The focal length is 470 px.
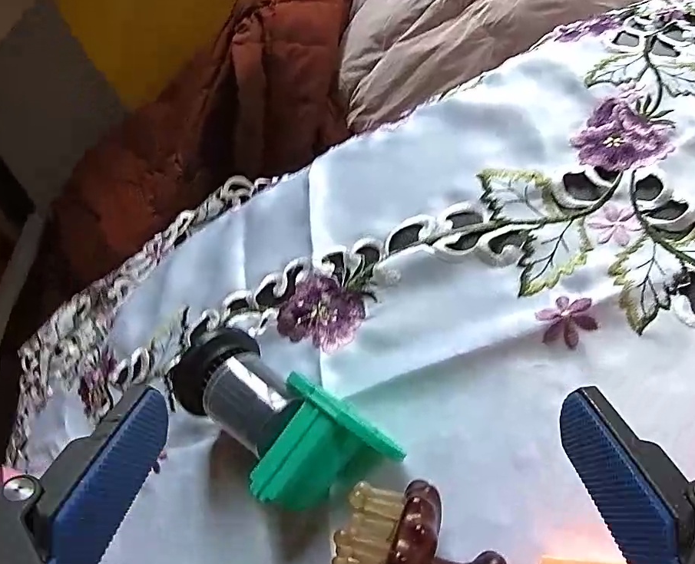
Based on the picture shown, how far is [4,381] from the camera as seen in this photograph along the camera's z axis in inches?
20.16

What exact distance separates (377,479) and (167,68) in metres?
0.820

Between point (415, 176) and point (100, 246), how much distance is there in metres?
0.516

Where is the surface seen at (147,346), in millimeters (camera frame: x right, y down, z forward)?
(-162, 54, 356)

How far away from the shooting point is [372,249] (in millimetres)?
295

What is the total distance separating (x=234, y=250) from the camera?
0.368 m

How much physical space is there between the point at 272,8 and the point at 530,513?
23.48 inches

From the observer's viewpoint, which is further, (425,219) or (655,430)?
(425,219)

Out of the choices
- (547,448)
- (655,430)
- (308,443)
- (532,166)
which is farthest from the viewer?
(532,166)

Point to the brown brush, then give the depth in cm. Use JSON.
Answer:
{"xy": [405, 542], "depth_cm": 13.8}

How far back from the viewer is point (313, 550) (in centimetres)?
20.4

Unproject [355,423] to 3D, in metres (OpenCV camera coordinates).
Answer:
(0.003, 0.061, 0.197)

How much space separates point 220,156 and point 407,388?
457mm

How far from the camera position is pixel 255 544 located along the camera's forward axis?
0.718 feet

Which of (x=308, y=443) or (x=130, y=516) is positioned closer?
(x=308, y=443)

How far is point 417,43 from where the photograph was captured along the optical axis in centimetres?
43.5

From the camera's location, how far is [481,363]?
218 millimetres

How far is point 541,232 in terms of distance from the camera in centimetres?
23.8
